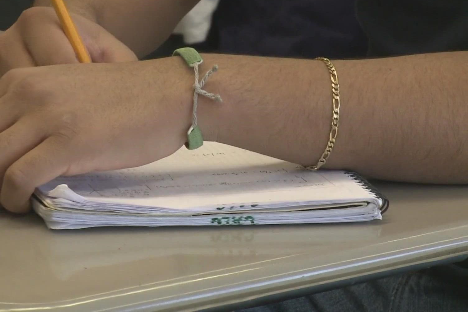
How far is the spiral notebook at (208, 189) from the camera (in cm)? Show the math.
Edge pixels: (31, 205), (385, 198)
Actual size: about 21.9 cm
Size in pixels = sqrt((385 - 31)^2 + (205 - 198)^2) = 354 px
Focal length: about 4040 px
Distance from the camera = focal length * actual size / size in pixels = 4040 * 21.9 / 354 = 249.9 cm
